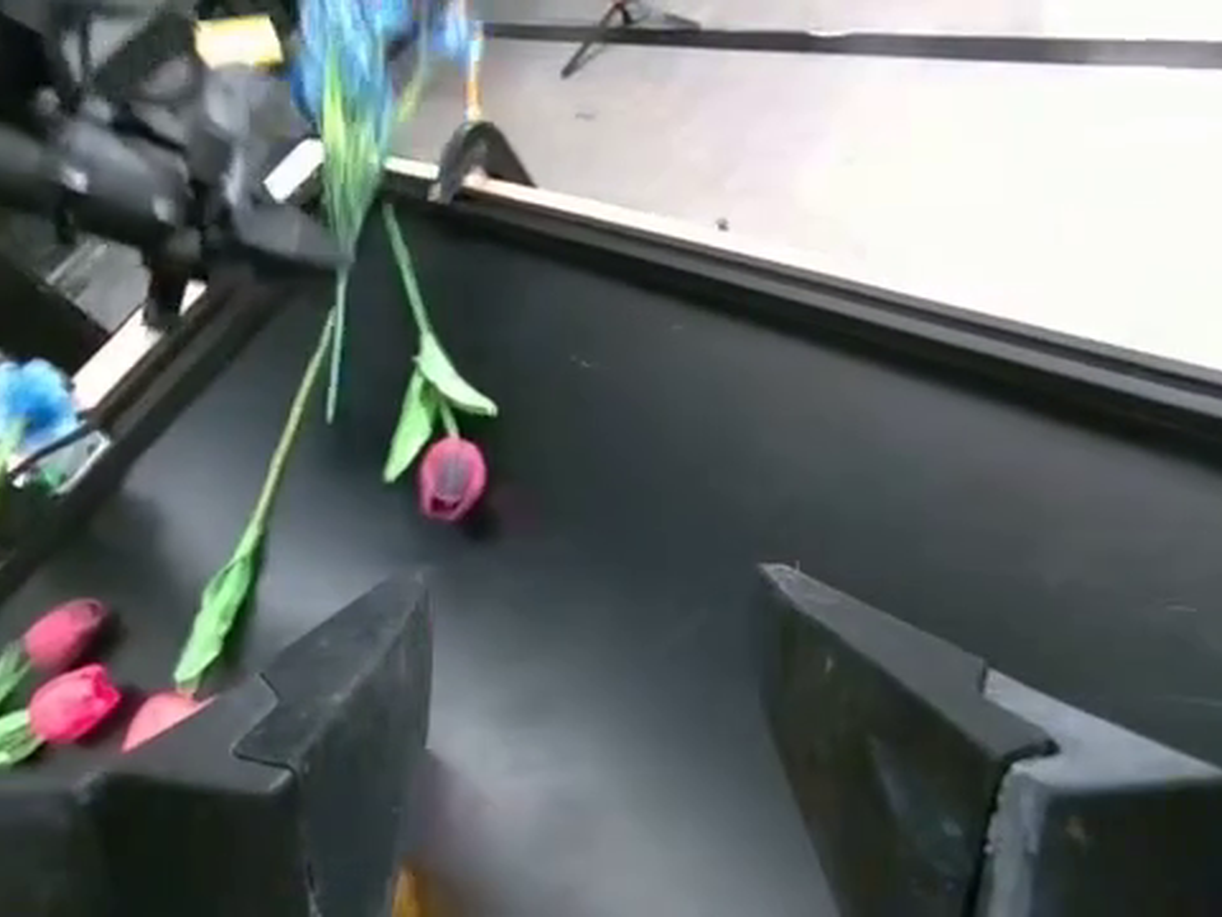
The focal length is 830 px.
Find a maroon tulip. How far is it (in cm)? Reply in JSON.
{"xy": [59, 638], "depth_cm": 49.7}
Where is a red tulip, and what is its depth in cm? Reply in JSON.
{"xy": [75, 699], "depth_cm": 45.9}
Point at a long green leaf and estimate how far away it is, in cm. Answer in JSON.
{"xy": [416, 424], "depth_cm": 48.1}
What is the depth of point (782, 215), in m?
1.708
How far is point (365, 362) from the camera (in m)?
0.550
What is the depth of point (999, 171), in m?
1.533
